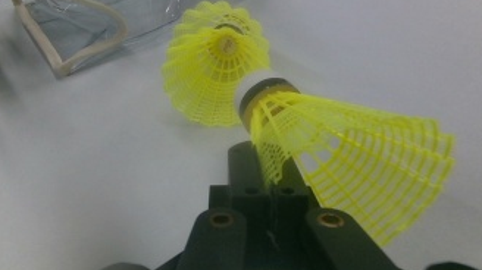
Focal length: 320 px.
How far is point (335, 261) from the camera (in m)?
0.056
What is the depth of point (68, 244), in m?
0.165
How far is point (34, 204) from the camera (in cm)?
18.5
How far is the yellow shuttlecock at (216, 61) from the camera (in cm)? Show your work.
Actual size ≈ 7.3 cm
Edge pixels: (196, 121), (234, 9)
Apparent size = √((234 − 196)² + (121 − 9)²) = 118 px
Distance from the camera = focal length × actual size / apparent size = 320 × 7.3 / 118 = 19.8 cm
